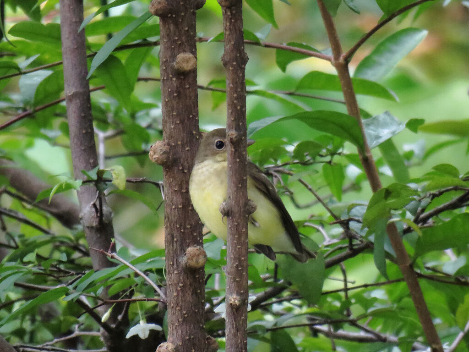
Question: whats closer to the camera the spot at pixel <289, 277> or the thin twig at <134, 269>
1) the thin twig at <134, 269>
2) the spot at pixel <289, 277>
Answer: 1) the thin twig at <134, 269>

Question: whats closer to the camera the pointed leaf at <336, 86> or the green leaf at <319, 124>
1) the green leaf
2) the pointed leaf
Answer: 1) the green leaf

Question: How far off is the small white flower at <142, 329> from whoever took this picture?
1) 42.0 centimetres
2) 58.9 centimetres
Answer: 2) 58.9 centimetres

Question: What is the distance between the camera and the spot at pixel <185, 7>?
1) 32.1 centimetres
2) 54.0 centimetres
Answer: 2) 54.0 centimetres

